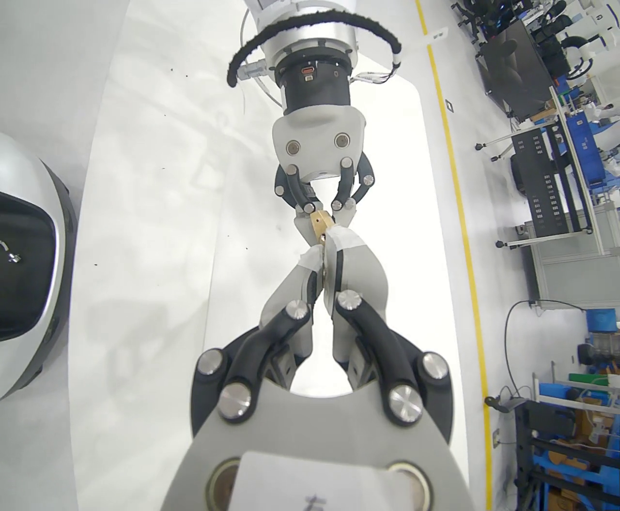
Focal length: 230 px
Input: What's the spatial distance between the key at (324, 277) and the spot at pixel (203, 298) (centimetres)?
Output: 19.5 centimetres
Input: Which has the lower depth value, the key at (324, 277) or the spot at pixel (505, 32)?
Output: The key at (324, 277)
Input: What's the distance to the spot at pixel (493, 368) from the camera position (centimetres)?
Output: 182.0 centimetres
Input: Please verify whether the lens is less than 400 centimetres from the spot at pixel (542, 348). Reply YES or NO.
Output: YES
